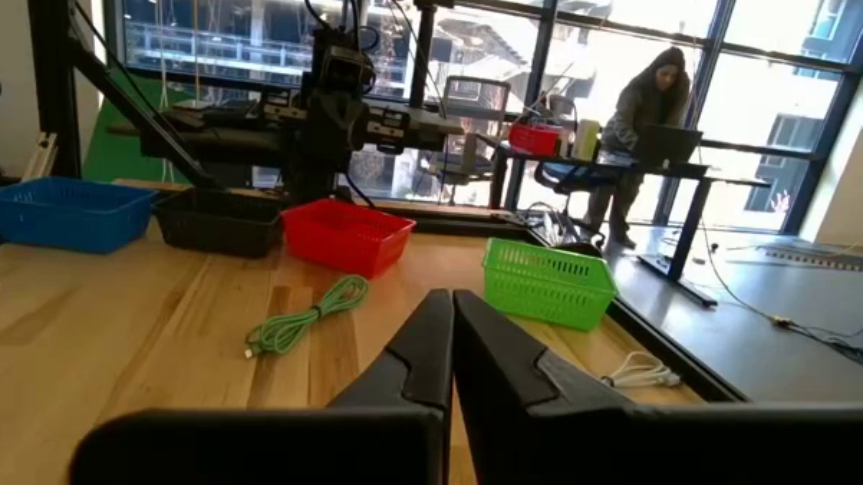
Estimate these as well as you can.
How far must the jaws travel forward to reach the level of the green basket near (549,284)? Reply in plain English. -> Roughly 0.370 m.
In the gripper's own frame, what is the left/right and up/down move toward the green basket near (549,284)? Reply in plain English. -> Shift 0.142 m to the right and 0.189 m down.
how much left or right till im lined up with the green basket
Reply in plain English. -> My estimate is 0.142 m to the right.
